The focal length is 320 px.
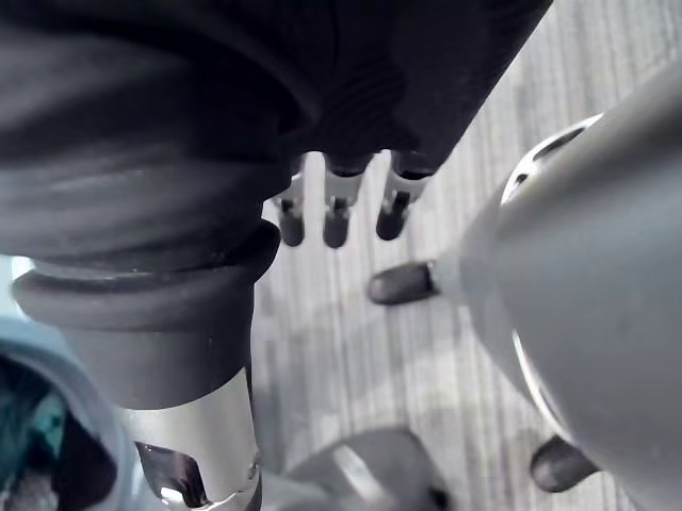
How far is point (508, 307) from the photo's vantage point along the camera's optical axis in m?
0.16

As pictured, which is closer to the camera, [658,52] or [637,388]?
[637,388]

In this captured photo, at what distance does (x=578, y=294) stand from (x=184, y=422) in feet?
0.42

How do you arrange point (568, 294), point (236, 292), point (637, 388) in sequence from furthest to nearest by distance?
point (568, 294), point (637, 388), point (236, 292)

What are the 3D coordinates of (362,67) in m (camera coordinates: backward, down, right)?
(-0.057, -0.036, 0.005)

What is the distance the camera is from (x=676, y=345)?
82 mm

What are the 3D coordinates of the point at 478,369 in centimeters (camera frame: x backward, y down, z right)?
(-54.9, 17.1, 25.1)

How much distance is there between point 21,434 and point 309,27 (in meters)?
0.50

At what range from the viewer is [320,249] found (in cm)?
64.1

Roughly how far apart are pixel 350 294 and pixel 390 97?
56.1cm

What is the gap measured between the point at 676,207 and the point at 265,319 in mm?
657

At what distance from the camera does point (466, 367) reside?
55.6 centimetres

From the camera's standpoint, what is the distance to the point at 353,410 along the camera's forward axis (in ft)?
2.04

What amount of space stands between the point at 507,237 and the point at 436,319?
17.24 inches

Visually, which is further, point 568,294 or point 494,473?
point 494,473

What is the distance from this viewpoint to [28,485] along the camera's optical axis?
1.144 ft

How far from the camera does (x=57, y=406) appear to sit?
364mm

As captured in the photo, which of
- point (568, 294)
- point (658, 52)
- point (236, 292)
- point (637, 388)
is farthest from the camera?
point (658, 52)

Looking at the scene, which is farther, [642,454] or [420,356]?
[420,356]

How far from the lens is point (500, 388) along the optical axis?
0.54m

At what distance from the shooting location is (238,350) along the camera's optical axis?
0.08m

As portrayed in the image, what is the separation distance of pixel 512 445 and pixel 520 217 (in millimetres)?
539

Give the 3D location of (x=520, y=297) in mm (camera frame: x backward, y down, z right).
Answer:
(-145, 12, 85)
